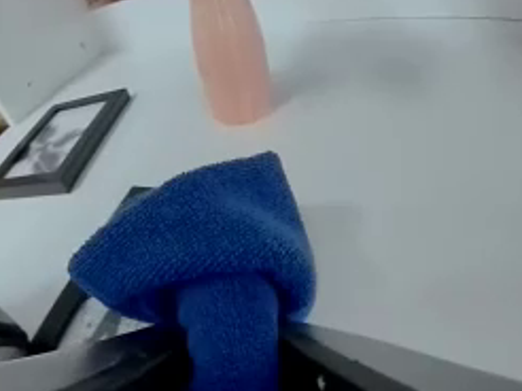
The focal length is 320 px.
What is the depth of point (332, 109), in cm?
25.2
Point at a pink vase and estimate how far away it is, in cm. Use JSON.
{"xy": [225, 32], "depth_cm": 21.6}
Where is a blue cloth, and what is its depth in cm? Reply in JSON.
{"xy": [211, 256], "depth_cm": 8.9}
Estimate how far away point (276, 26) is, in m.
0.429
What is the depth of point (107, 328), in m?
0.143
